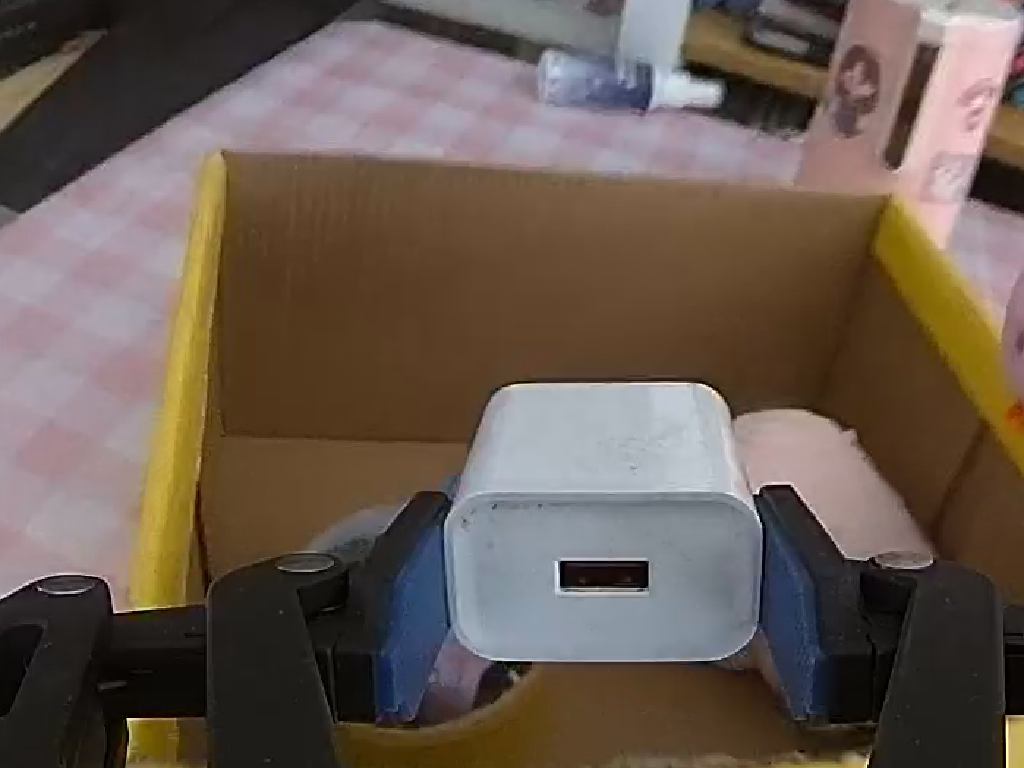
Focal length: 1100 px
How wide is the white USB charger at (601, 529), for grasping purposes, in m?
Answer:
About 0.037 metres.
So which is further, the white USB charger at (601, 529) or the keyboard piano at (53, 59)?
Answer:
The keyboard piano.
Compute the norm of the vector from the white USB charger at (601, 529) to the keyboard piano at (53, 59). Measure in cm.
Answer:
About 58.0 centimetres.
